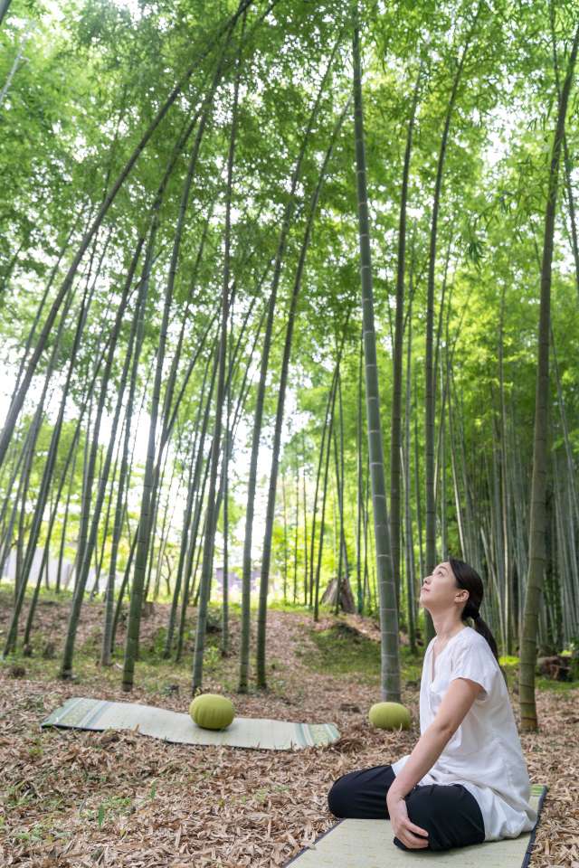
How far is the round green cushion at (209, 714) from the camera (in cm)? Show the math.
Edges: (188, 712), (234, 712)
Actual size: about 25.6 cm
Apparent size = 234 - 188 = 46 px
Focal length: about 620 px
Distance from the camera = focal length * actual size / apparent size = 620 * 25.6 / 46 = 345.0 cm
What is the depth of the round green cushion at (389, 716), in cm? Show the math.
Edges: (368, 717), (411, 717)
Actual size: about 24.8 cm
Apparent size = 411 - 368 = 43 px
Distance from the camera = focal length * actual size / apparent size = 620 * 24.8 / 43 = 357.6 cm
